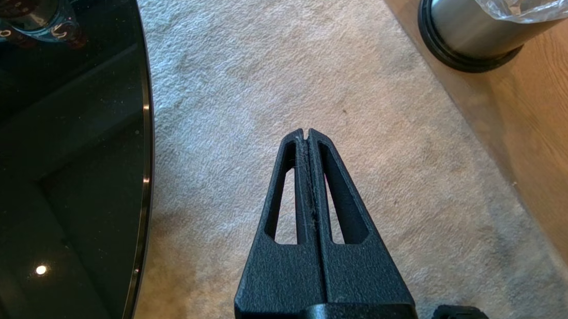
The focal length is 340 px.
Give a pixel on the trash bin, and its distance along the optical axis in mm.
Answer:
(467, 25), 625 mm

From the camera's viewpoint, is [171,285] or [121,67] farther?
[171,285]

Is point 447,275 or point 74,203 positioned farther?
point 447,275

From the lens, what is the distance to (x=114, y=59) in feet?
0.750

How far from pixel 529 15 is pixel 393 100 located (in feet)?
0.956

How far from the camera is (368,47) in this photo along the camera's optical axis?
707 mm

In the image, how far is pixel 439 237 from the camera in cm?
66.8

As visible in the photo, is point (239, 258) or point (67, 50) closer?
point (67, 50)

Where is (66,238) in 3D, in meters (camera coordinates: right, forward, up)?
(-0.139, 0.213, -0.051)

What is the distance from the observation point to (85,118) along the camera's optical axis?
0.224m

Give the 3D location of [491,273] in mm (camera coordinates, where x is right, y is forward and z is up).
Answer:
(403, 665, -222)

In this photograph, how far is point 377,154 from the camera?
68.2 centimetres

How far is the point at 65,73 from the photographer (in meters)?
0.227

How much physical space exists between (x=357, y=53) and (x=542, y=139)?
0.420m

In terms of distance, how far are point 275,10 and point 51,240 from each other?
627 mm

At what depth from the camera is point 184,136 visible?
667mm

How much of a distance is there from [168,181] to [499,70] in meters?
0.716

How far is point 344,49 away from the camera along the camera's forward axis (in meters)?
0.705
